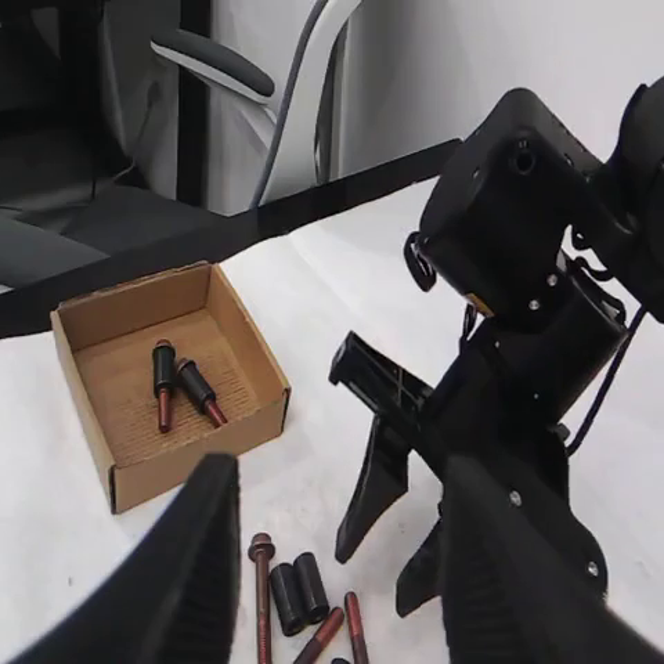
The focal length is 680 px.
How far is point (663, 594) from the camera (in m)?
0.417
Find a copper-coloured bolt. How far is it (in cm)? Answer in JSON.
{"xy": [263, 549], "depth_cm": 40.9}
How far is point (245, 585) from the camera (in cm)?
40.3
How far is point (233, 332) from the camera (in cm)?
51.6
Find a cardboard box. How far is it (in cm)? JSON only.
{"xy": [105, 331], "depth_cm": 51.4}
